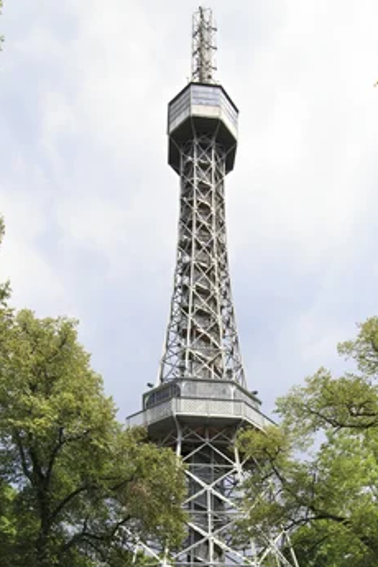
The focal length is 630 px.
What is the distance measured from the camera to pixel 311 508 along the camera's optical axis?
55.7ft

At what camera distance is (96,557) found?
19.8 metres

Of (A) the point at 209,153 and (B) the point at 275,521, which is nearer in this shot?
(B) the point at 275,521

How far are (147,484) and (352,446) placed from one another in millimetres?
14160

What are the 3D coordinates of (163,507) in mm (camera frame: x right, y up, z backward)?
(-778, -6741, -18532)

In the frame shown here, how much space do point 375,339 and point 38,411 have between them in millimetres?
9376

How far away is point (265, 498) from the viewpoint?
18703 mm

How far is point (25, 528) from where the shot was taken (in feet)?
61.5

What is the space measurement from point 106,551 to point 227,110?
151 feet

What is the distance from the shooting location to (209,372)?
45991 mm

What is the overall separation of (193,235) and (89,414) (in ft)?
118

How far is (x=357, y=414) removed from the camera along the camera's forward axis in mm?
16753

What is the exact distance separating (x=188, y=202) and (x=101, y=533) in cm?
3927

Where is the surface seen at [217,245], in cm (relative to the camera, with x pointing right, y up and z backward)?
(242, 306, -5368)

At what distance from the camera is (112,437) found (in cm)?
1867

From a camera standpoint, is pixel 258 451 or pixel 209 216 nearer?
pixel 258 451

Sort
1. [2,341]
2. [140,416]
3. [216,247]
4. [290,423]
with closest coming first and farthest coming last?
[2,341], [290,423], [140,416], [216,247]

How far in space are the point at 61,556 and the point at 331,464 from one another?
28.7ft

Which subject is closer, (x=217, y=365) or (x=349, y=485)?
(x=349, y=485)

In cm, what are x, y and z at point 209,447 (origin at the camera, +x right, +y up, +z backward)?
(137, -1100, -4147)

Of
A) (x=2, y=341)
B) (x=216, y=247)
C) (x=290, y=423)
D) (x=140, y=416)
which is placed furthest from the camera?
(x=216, y=247)

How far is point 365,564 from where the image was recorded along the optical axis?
14725mm

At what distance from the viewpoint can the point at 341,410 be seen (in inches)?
664
